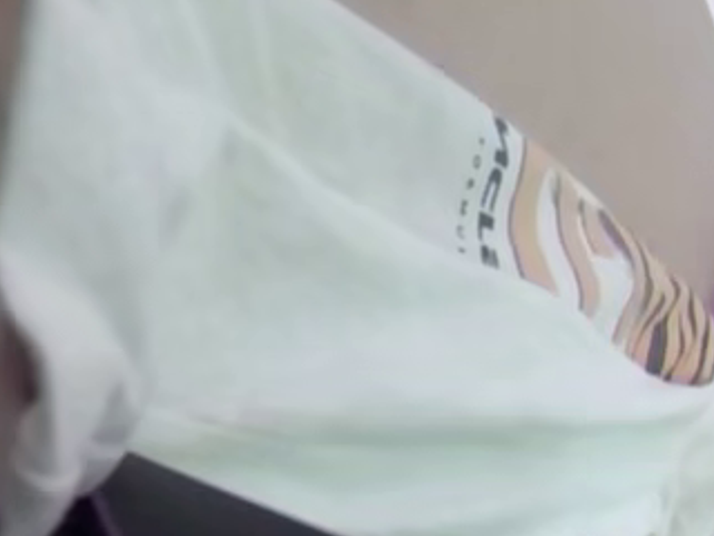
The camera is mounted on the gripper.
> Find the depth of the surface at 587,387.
26.6 cm or so.
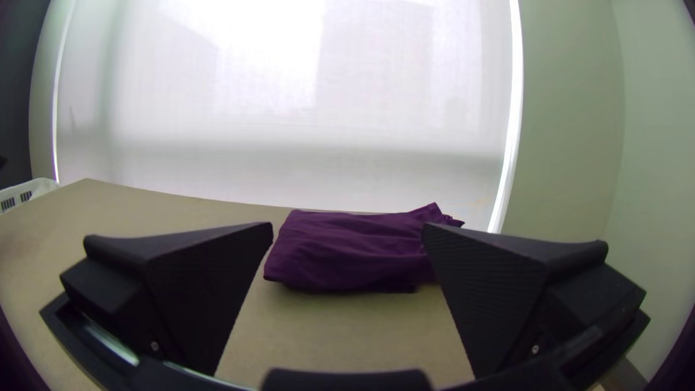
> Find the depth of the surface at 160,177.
60.5 cm or so.
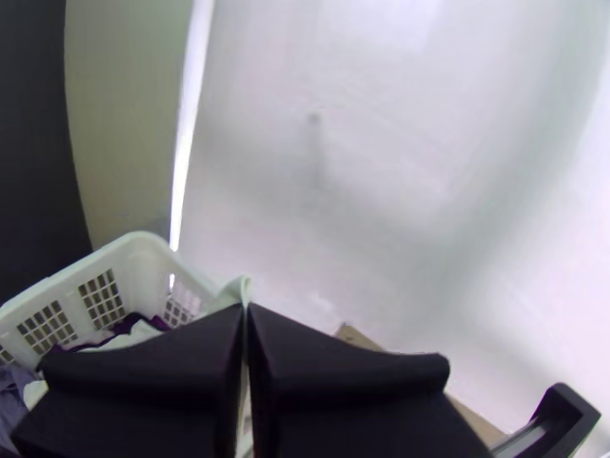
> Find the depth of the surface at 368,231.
44.2 cm or so.
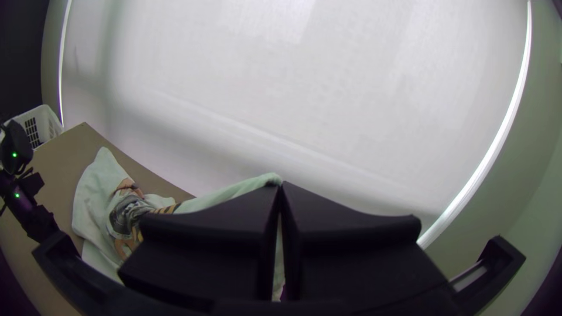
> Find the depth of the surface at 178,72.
45.9 cm or so.
